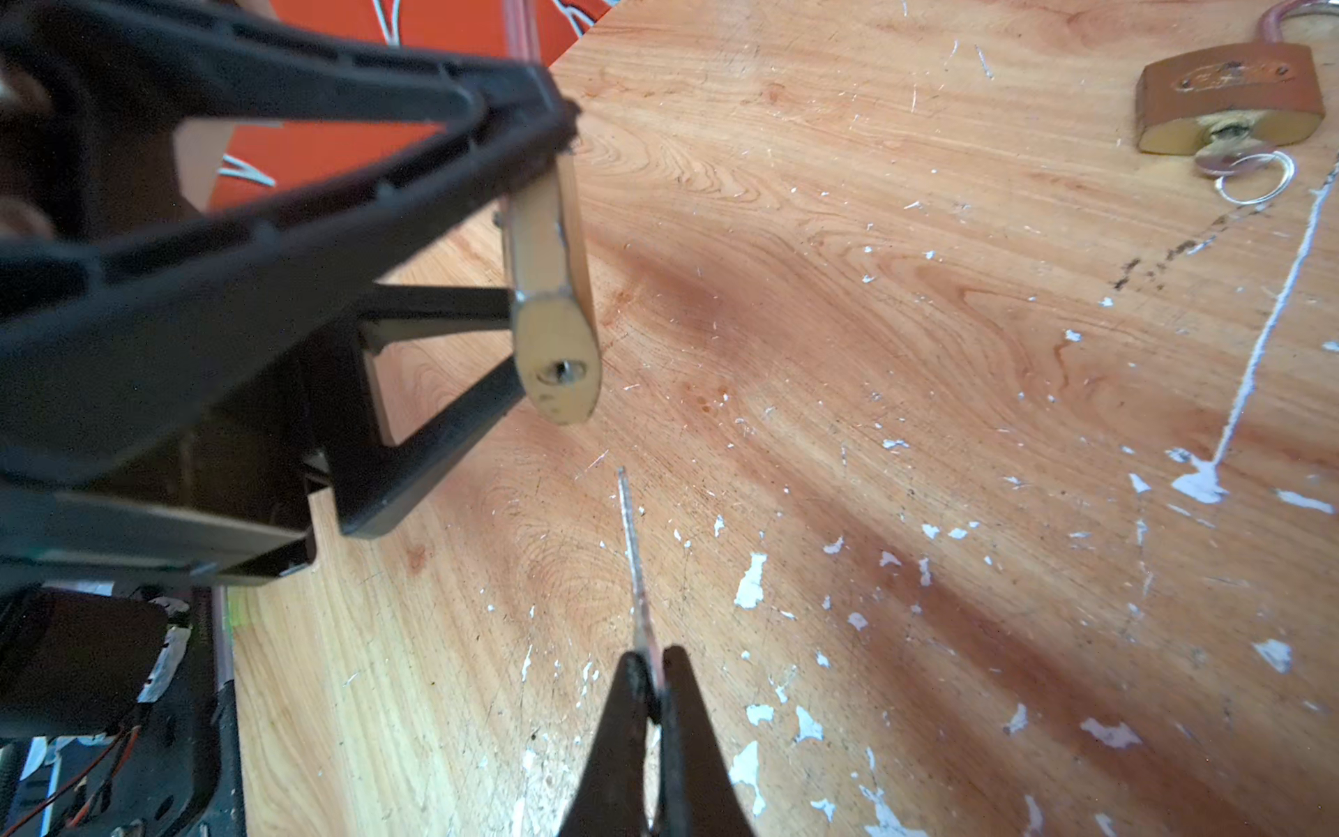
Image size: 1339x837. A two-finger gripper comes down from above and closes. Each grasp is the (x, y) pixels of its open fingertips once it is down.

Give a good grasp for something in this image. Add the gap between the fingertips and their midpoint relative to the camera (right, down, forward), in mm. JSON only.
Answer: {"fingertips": [[598, 516], [663, 499]], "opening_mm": 31, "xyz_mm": [-10, 44, 211]}

